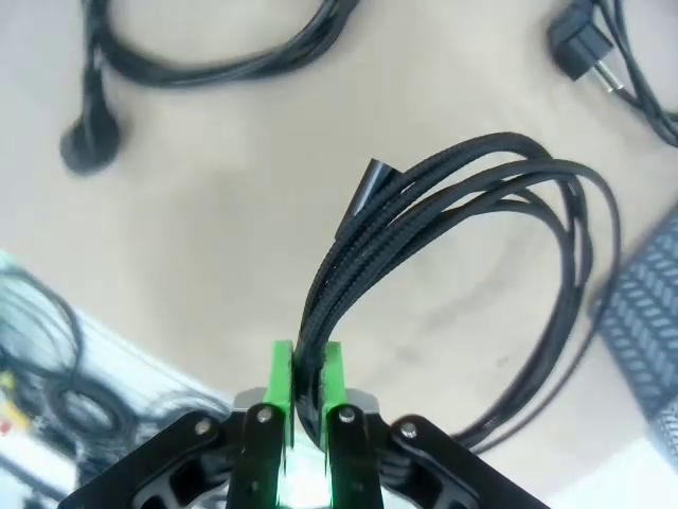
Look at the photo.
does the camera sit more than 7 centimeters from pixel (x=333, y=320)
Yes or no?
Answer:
yes
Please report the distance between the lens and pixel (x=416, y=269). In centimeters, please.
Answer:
about 25.9 centimeters
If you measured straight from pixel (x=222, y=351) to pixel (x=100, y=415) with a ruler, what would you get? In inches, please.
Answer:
about 19.6 inches
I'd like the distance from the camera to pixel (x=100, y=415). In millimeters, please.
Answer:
about 583 millimeters
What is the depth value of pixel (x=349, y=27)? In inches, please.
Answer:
about 7.2 inches
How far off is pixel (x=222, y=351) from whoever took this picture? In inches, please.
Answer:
about 11.8 inches
